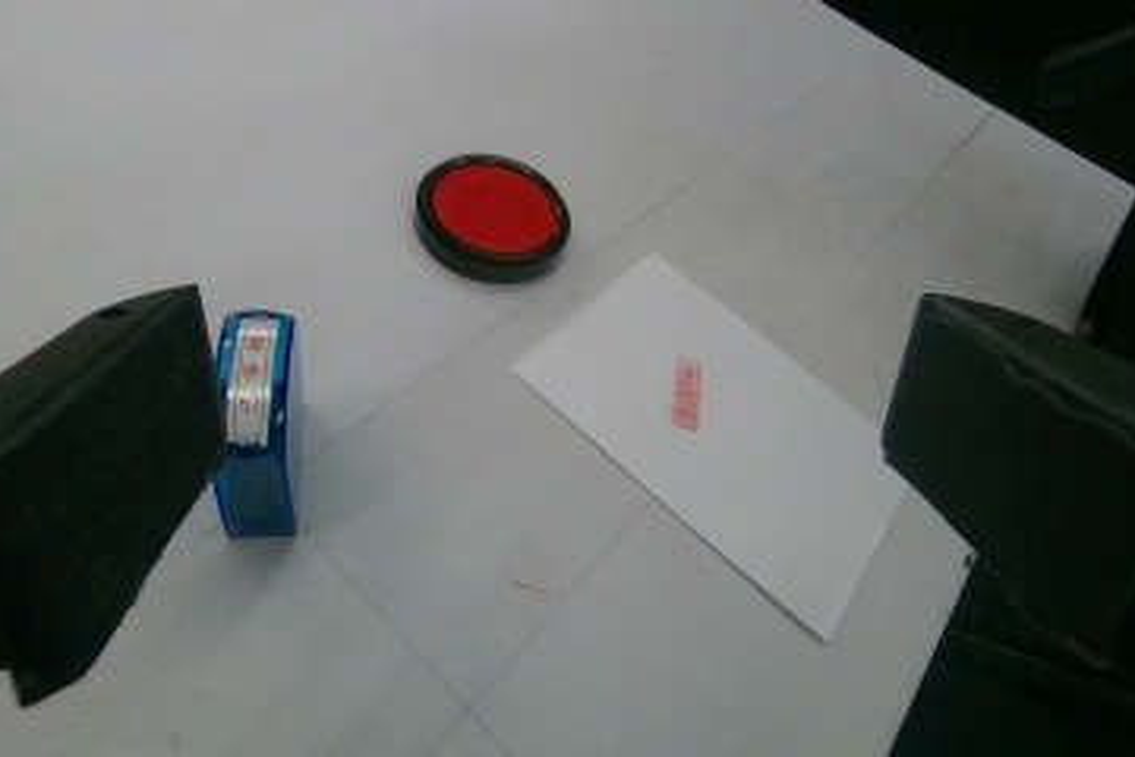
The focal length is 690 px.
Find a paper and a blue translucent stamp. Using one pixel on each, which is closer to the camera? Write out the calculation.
Paper: at (736, 436), depth ≈ 27.5 cm
Blue translucent stamp: at (260, 335), depth ≈ 18.7 cm
Compare the depths: 18.7 < 27.5
Answer: blue translucent stamp
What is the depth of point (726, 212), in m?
0.355
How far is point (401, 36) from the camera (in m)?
0.376
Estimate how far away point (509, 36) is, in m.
0.400
